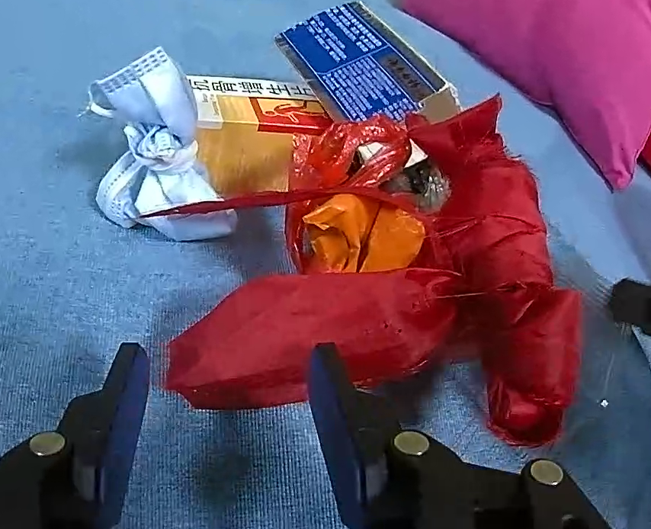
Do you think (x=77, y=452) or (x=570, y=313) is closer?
(x=77, y=452)

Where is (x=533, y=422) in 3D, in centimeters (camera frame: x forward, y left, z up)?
(13.5, -6.9, -5.0)

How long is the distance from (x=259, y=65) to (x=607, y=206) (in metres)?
0.328

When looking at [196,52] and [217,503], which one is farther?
[196,52]

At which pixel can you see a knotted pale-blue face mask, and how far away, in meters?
(157, 163), 0.168 meters

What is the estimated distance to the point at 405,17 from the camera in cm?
50.9

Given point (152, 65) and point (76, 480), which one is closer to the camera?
point (76, 480)

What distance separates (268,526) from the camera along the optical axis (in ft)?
0.446

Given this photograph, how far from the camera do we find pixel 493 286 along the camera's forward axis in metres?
0.135

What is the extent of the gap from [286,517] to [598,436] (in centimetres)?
16.7

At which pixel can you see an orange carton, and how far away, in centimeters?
[248,133], 19.8 centimeters

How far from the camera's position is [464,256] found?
0.467ft

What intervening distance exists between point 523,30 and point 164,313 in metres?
0.462

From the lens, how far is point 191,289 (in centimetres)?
18.2

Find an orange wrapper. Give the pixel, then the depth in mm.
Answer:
(359, 239), 144 mm

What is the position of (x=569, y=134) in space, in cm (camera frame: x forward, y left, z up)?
(43.1, -26.2, 12.7)

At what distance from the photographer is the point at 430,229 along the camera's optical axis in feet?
0.477

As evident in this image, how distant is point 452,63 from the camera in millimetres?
440

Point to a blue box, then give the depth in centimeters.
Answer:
(367, 68), 20.7 centimeters

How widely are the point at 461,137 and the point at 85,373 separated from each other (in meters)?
0.159

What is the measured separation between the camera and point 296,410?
0.540ft
